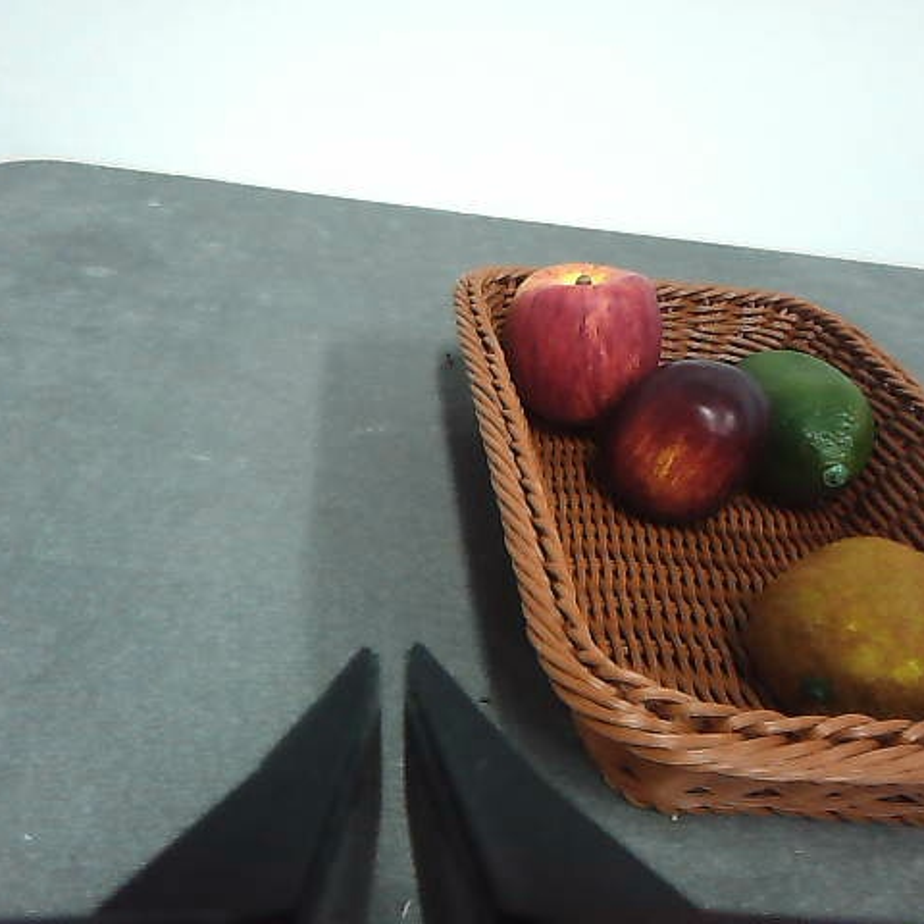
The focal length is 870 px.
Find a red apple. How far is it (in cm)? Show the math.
Position in the image: (582, 341)
Edges: (582, 264), (582, 424)
Span in pixels = 424 - 264 = 160 px
Real span ≈ 7.3 cm
Distance from the camera = focal length × real span / span in pixels = 870 × 7.3 / 160 = 39.7 cm
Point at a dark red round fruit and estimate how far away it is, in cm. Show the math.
Position in the image: (680, 436)
Edges: (621, 502), (748, 375)
Span in pixels = √((748 - 621)² + (502 - 375)²) = 180 px
Real span ≈ 6.9 cm
Distance from the camera = focal length × real span / span in pixels = 870 × 6.9 / 180 = 33.4 cm
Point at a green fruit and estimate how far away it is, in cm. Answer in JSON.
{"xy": [813, 424], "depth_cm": 35.0}
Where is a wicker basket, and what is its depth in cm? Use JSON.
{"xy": [520, 476], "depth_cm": 27.8}
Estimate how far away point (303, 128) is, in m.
0.690
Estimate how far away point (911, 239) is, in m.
0.746
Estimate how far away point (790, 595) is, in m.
0.270
